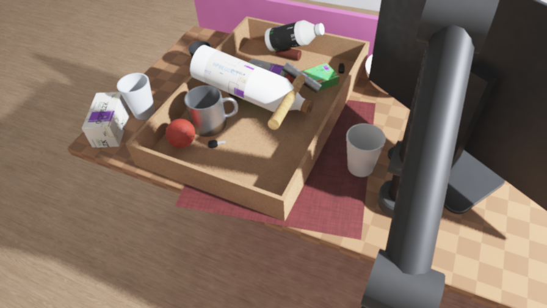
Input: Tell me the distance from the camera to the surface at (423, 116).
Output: ~0.435 m
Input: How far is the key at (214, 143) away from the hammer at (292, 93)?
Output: ~0.231 m
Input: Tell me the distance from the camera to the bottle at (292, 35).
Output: ~1.118 m
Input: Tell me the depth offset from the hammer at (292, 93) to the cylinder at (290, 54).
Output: ~0.261 m
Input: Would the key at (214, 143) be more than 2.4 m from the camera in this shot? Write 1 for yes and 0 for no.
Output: 0
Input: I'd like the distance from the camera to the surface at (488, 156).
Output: ~0.792 m
